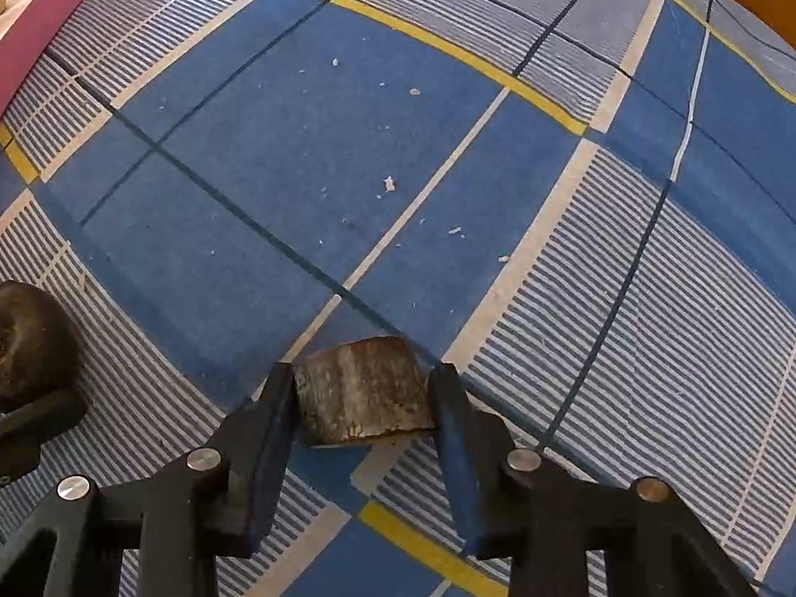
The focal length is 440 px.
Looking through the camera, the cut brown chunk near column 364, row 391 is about 4 in away.
